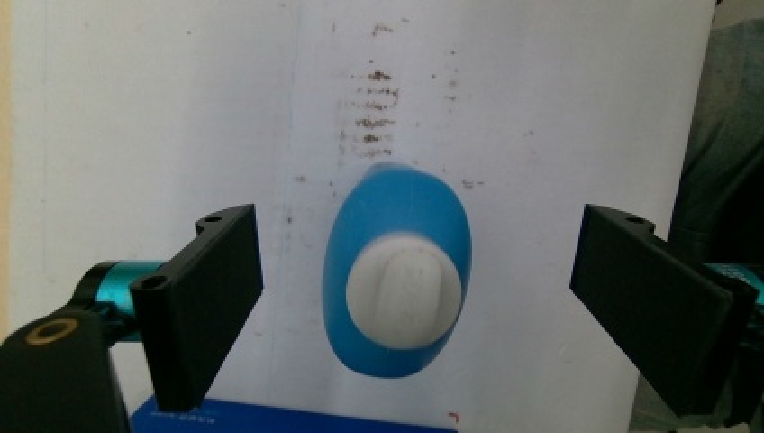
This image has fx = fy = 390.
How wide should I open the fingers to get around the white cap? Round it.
About 3 centimetres
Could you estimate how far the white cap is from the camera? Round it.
About 10 centimetres
